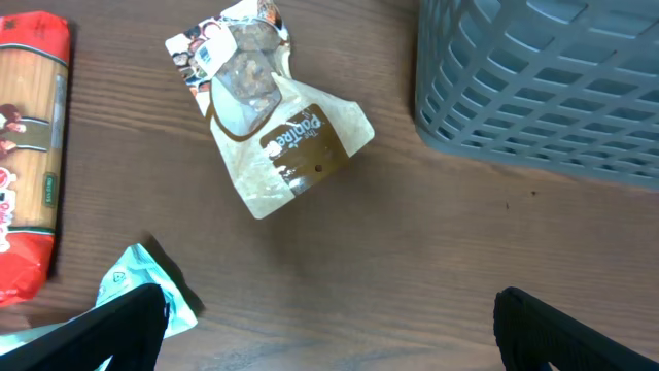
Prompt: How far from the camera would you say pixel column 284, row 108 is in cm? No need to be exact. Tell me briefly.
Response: Somewhere near 32 cm.

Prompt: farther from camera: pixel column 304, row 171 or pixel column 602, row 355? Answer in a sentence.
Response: The more distant is pixel column 304, row 171.

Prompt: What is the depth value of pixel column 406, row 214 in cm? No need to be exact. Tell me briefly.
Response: Maybe 34 cm.

